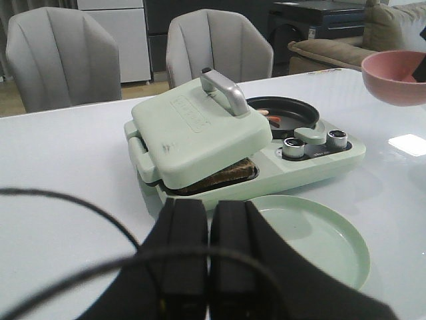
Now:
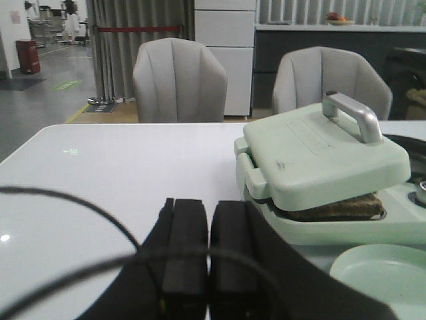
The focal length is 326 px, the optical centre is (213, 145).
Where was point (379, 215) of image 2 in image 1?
[254, 174]
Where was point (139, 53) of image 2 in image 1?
[9, 28]
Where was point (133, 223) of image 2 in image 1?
[29, 228]
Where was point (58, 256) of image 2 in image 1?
out of view
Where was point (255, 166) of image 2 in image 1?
[146, 149]
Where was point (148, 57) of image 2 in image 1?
[21, 33]
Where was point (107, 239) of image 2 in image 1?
[2, 252]
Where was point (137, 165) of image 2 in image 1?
[25, 164]
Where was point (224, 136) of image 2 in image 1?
[119, 116]
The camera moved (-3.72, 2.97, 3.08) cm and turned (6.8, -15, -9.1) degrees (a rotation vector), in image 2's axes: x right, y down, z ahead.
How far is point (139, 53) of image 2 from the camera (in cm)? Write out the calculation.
In image 1: (9, 28)
Lens distortion: small
With the camera's turn undone = (9, 28) rotated by (-6.8, 15, 9.1) degrees = (132, 60)
Parallax in x = 132 − 139 = -7 px, too small to triangulate
Depth ≈ 163.7 cm
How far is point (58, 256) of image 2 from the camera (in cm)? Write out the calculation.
In image 1: out of view, so can't triangulate
Depth ≈ 40.6 cm
